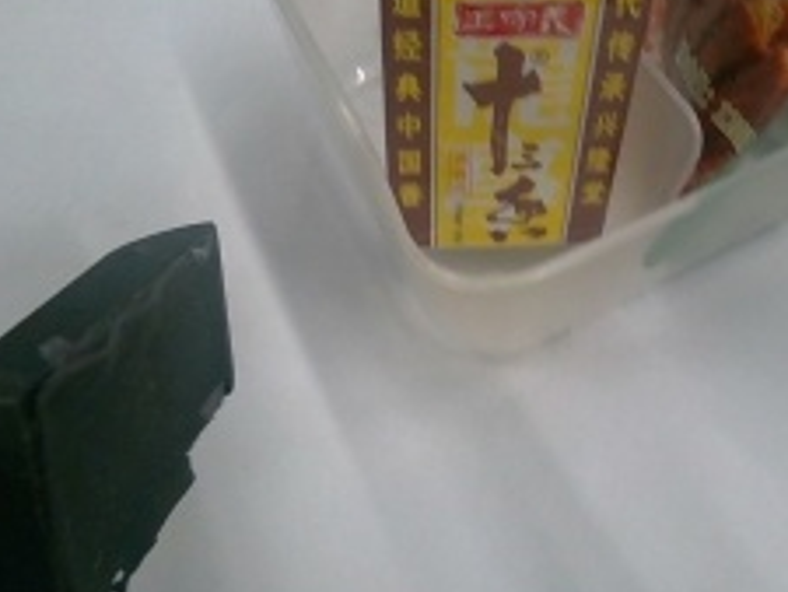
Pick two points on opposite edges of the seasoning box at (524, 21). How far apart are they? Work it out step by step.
True span ≈ 5.7 cm
Edges: (383, 21), (646, 21)
Span in the image = 646 - 383 = 263 px
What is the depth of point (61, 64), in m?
0.293
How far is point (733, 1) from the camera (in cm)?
18.9
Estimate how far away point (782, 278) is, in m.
0.222
